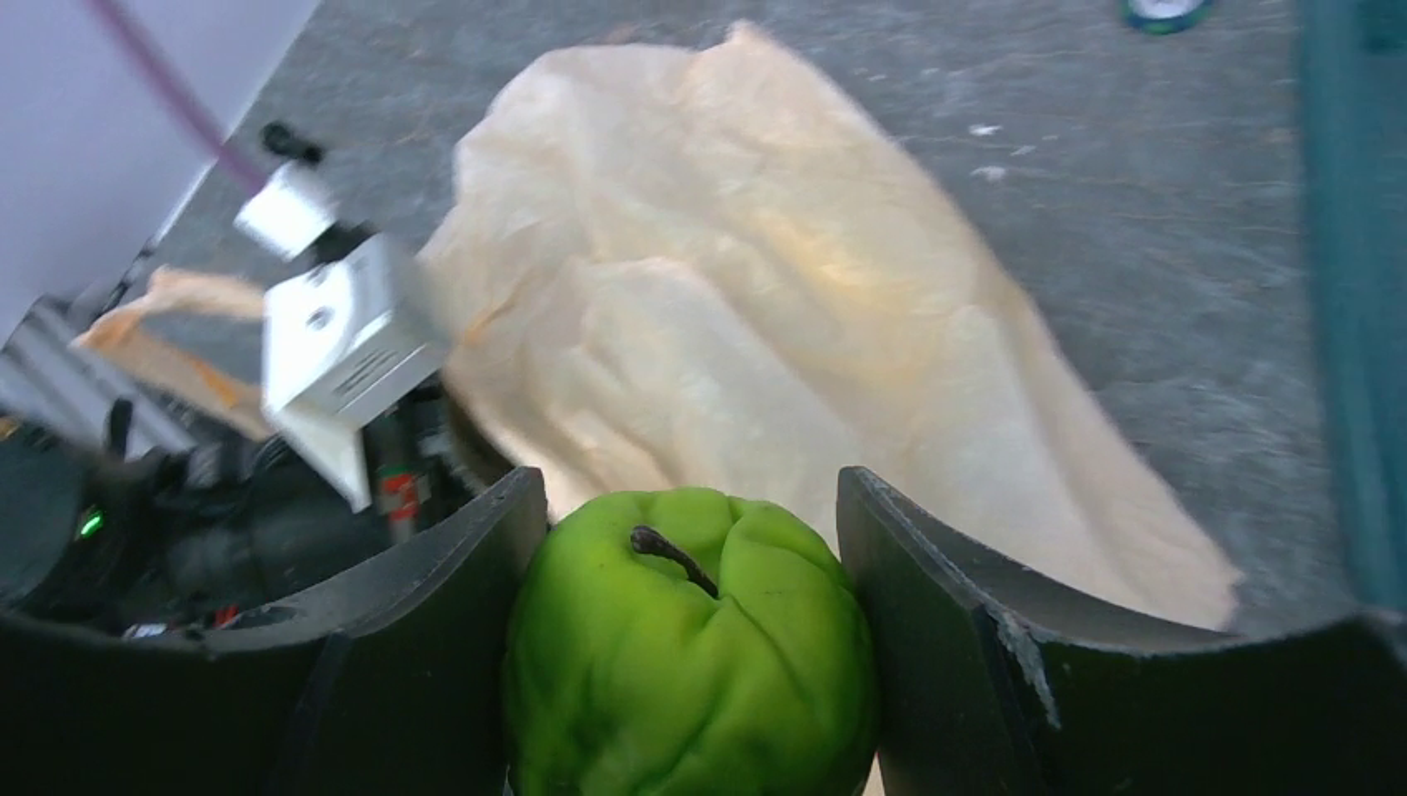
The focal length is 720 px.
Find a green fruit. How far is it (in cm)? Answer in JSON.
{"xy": [689, 664], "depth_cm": 9.4}
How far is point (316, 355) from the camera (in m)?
0.19
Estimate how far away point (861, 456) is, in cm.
22.5
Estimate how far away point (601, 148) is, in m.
0.27
